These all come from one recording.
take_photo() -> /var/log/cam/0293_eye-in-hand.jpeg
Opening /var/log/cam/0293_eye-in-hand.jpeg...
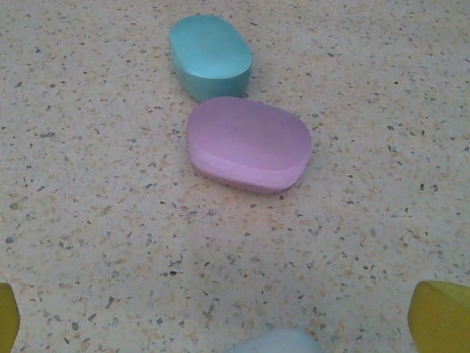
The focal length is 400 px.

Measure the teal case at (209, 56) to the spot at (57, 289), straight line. 13.7 cm
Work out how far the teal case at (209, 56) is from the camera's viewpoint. 21.3 cm
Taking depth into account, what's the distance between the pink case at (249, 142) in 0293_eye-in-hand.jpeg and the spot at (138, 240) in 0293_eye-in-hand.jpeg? 6.6 cm
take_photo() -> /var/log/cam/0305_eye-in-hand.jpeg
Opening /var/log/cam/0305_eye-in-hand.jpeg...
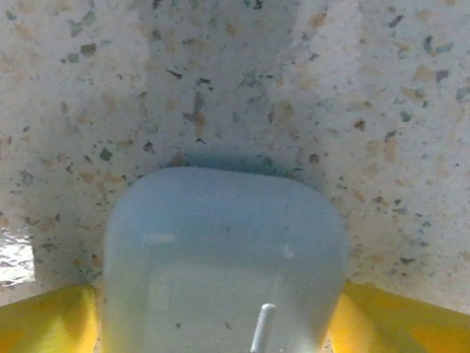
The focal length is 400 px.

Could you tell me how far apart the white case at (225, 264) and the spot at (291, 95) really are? 3.2 cm
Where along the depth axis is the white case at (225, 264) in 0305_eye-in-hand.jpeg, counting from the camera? 6.7 cm
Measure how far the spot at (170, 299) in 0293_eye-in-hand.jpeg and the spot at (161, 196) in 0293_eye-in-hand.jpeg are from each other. 5.0 cm
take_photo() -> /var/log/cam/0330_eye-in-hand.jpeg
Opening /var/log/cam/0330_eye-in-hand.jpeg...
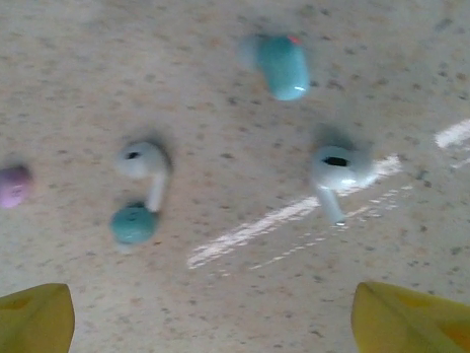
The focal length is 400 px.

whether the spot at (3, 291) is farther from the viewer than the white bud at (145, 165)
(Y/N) Y
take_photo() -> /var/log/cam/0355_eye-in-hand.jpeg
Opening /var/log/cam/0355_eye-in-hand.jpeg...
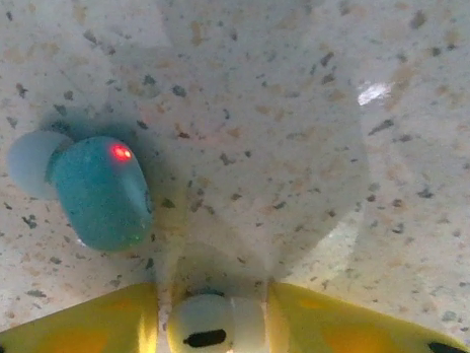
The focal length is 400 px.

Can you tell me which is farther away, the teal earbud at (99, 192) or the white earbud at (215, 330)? the white earbud
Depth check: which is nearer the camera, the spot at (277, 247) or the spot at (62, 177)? the spot at (62, 177)
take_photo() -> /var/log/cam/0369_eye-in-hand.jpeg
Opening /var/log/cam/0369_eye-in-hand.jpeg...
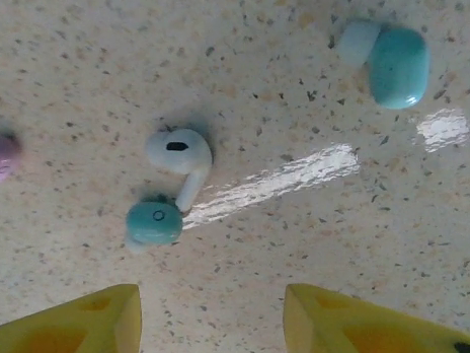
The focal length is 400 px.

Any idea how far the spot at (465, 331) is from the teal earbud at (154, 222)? 12.5 cm
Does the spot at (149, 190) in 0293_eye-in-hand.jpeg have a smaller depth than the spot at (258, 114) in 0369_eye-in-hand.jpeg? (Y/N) N
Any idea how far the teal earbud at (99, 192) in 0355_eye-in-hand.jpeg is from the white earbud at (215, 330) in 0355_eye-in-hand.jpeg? 4.0 cm
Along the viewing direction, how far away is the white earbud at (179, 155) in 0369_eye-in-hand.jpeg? 12.5 cm
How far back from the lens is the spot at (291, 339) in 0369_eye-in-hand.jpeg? 9.0 cm
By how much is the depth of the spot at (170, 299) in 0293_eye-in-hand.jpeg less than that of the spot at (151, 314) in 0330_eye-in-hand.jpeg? 4.6 cm
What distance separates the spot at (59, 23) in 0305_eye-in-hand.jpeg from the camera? 6.5 cm
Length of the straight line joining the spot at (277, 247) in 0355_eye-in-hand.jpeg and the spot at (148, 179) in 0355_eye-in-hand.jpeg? 3.1 cm
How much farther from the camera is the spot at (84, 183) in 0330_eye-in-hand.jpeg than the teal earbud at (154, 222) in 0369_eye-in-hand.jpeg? 4.1 cm
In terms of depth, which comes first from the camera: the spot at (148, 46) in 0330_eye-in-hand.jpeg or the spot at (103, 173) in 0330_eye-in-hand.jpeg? the spot at (148, 46) in 0330_eye-in-hand.jpeg
